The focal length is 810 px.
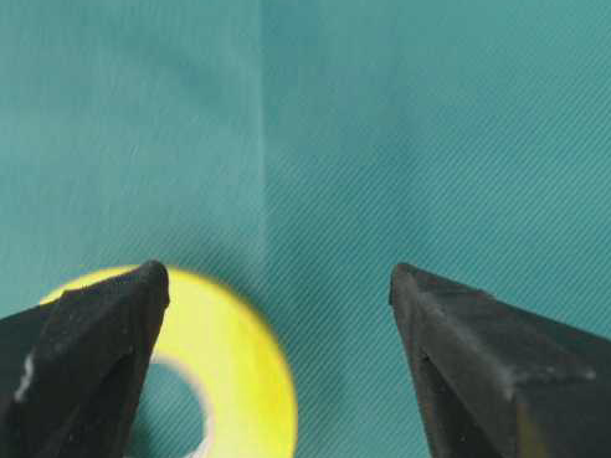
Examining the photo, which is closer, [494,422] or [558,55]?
[494,422]

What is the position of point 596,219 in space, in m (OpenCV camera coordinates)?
(0.076, -0.003, 0.211)

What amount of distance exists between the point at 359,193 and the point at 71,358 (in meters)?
0.12

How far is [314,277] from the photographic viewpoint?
210 mm

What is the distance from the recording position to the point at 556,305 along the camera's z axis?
8.26 inches

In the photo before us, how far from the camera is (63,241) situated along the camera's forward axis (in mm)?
210

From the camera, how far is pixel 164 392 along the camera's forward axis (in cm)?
20.8

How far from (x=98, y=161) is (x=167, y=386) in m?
0.06

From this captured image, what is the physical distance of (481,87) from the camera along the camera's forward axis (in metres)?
0.21

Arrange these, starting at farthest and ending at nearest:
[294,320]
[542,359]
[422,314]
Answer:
[294,320]
[422,314]
[542,359]

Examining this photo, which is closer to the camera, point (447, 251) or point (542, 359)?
point (542, 359)

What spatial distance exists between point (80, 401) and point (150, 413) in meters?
0.10

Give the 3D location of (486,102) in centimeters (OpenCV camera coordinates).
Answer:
(4.7, -3.3, 21.2)

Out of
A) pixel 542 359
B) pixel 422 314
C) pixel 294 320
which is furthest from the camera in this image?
pixel 294 320

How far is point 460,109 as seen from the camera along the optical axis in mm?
212

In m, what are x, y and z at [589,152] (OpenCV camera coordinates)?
(0.074, -0.020, 0.212)

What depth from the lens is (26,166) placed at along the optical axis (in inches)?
8.31

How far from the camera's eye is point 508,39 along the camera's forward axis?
213 mm

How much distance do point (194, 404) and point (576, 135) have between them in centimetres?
12.1

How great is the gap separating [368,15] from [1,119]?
10.0 centimetres

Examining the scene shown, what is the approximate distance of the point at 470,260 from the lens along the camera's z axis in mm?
210

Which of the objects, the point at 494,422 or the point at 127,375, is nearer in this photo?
the point at 494,422
